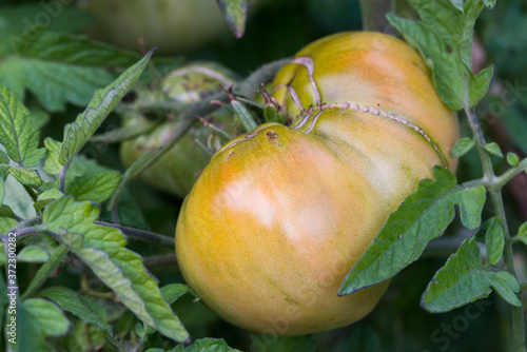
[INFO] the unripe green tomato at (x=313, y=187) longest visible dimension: 11.2 centimetres.
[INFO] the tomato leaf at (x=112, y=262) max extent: 6.0 centimetres.
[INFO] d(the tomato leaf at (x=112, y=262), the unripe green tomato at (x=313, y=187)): 7.0 centimetres.
